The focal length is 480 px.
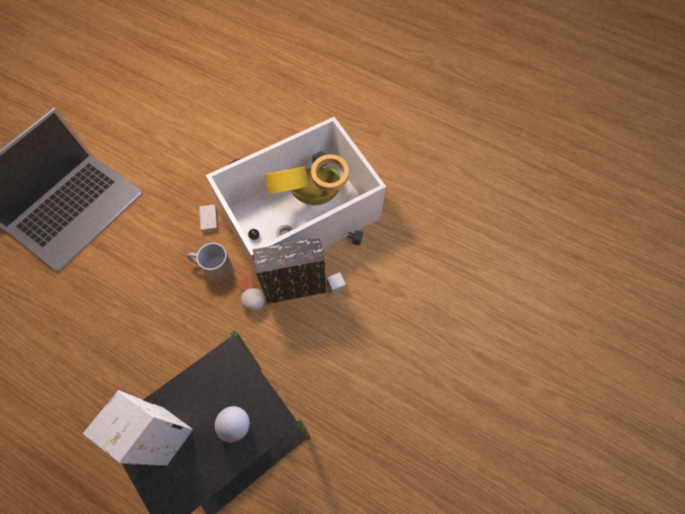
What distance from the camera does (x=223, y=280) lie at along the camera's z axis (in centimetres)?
127.8

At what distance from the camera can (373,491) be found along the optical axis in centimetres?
107.5

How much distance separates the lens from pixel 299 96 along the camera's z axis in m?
1.549

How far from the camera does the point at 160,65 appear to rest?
1.593 meters

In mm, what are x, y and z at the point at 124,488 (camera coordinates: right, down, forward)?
(-489, 520, 1067)

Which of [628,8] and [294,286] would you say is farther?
[628,8]

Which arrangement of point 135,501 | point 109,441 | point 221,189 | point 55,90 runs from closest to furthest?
1. point 109,441
2. point 135,501
3. point 221,189
4. point 55,90

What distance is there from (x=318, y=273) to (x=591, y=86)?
1.172 meters

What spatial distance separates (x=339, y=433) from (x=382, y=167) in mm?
766

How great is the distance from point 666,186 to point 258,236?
1223mm

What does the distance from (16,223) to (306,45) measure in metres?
1.056

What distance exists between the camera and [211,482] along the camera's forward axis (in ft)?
2.583

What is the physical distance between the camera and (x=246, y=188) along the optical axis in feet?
4.381

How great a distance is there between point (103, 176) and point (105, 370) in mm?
570

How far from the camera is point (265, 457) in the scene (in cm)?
109.4

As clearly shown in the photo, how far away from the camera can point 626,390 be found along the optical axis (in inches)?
46.42

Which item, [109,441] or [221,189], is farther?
[221,189]

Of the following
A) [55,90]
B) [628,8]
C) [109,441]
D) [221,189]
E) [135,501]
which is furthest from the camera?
[628,8]

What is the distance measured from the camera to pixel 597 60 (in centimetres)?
164.1

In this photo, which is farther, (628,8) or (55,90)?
(628,8)

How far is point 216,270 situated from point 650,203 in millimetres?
1260

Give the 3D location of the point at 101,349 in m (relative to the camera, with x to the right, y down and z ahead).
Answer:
(-0.605, 0.233, 1.195)

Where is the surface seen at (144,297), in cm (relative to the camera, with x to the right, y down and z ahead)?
(-52.2, 10.7, 125.4)
